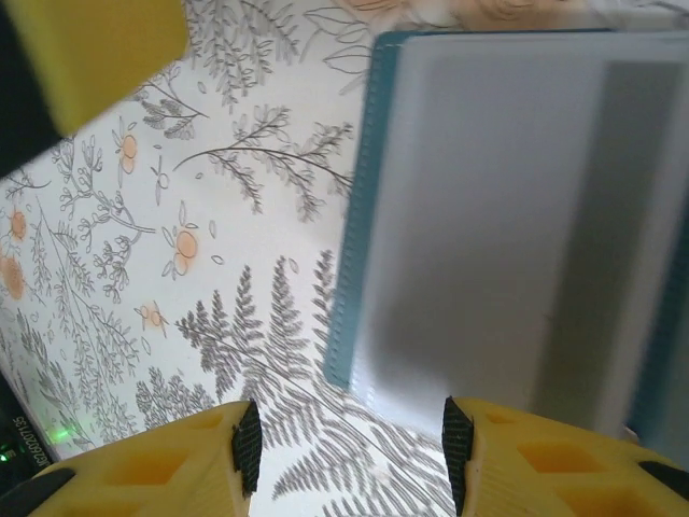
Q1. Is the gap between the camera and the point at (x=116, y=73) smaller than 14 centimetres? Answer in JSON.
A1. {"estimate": true}

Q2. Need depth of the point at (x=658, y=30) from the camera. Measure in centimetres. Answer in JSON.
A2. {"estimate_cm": 8.7}

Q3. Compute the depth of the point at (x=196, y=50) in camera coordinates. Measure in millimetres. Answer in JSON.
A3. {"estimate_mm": 162}

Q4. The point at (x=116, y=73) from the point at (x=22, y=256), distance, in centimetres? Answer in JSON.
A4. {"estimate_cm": 26.4}

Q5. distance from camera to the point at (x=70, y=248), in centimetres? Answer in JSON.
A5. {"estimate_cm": 23.1}

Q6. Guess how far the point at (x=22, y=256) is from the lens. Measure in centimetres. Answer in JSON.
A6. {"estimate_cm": 26.7}

